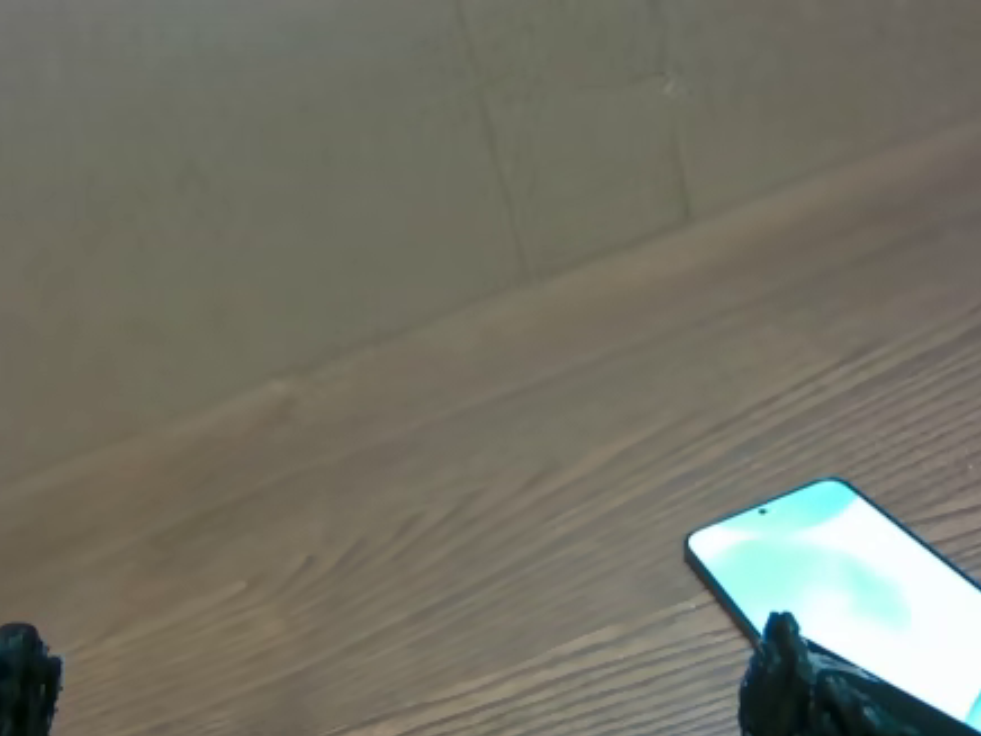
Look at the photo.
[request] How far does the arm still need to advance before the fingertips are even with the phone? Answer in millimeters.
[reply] 163
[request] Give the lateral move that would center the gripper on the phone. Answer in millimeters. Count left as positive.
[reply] -159
